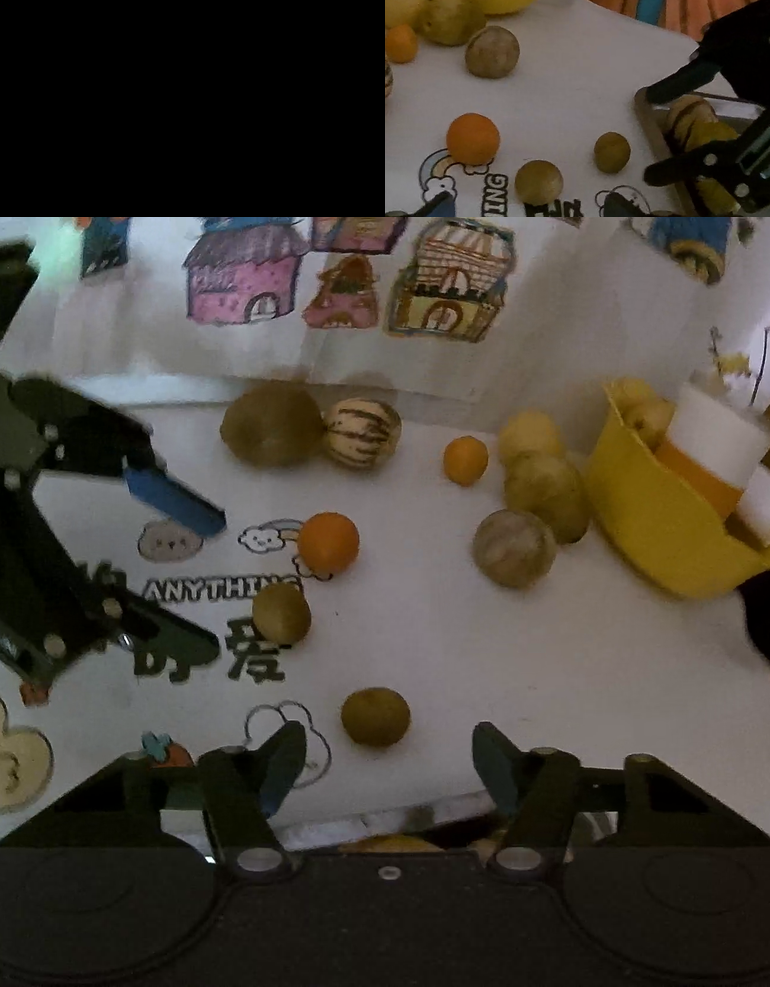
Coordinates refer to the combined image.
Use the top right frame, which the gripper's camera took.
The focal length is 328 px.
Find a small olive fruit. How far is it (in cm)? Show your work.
Location: (539, 182)
Edge pixels: (514, 184), (563, 184)
Size in the image = 563 − 514 = 49 px
Real size ≈ 2.9 cm
Depth = focal length × real size ÷ size in the image = 328 × 2.9 ÷ 49 = 19.4 cm
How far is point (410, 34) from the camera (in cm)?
27.9
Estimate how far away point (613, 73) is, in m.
0.353
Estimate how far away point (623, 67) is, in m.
0.371
